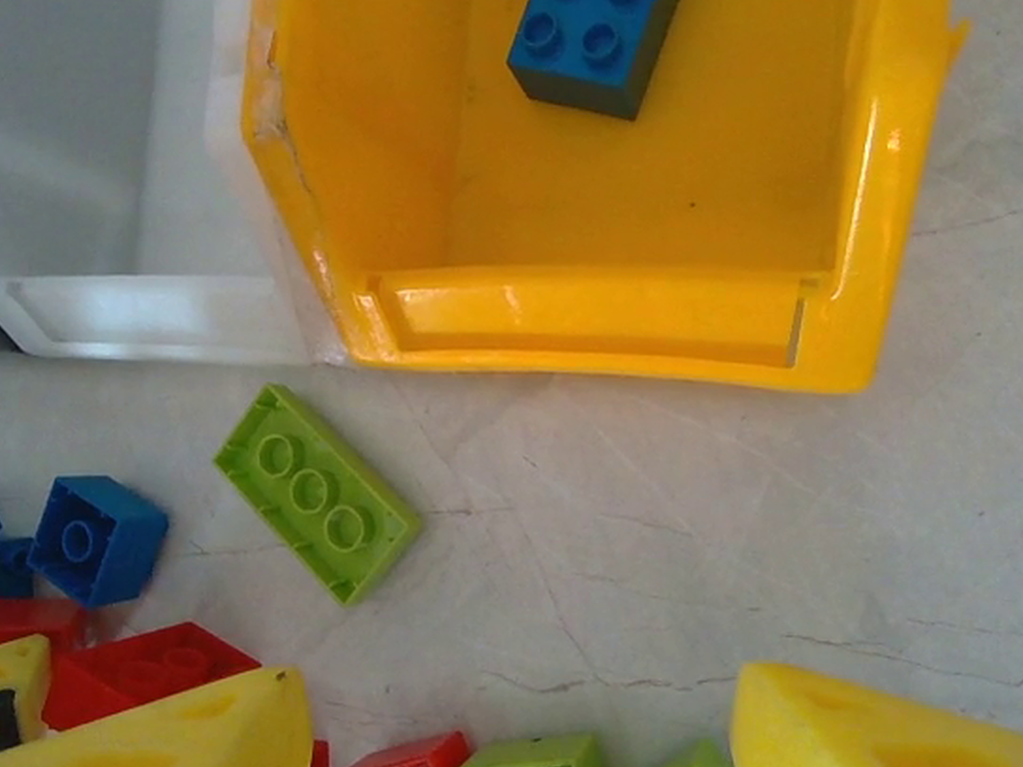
The lime green brick at pixel (x=292, y=465) — how wide is it in reality? -> 0.034 m
What is the distance between the blue brick at pixel (x=593, y=27) and the lime green brick at pixel (x=292, y=465), measured point to point? -> 0.142 m
how far away is the lime green brick at pixel (x=292, y=465) from the camera in this shot -> 0.216 m
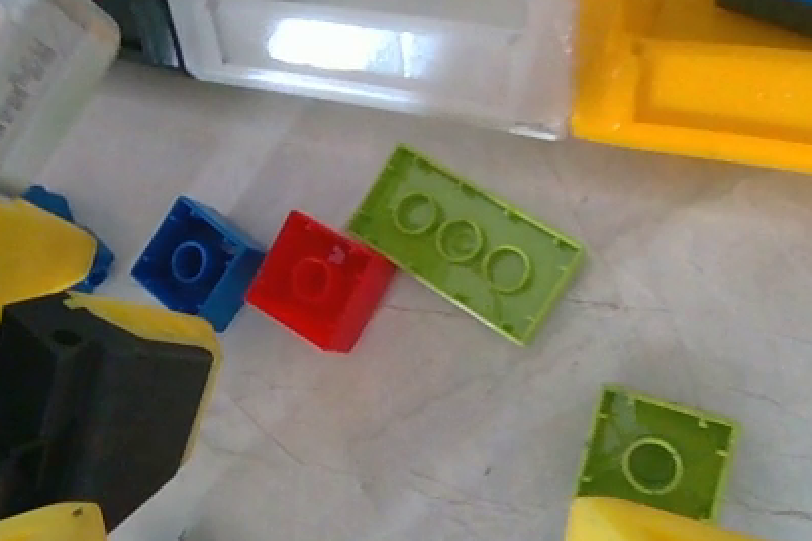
The red lego at pixel (x=322, y=281) — how wide is it in reality? -> 0.036 m
What is the distance between the long green brick at pixel (x=447, y=231) and the red lego at pixel (x=322, y=281), measured point to point? -> 0.039 m
how far away is the long green brick at pixel (x=447, y=231) from the camera in this shot -> 0.231 m
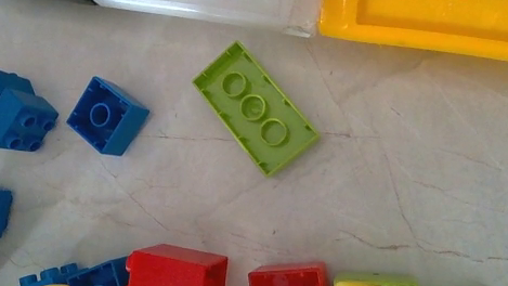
how far away is the lime green brick at pixel (x=262, y=119) from the camera in this shot -> 0.208 m
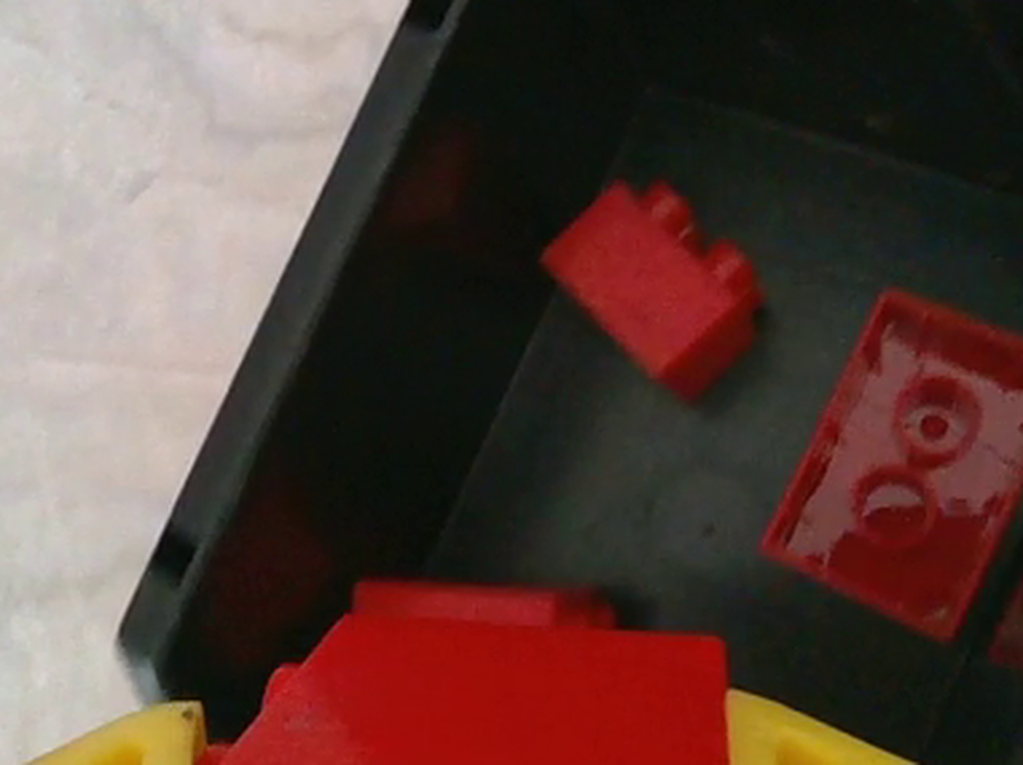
how far away is the red lego at pixel (x=675, y=299) from the camera in this shot -> 0.179 m
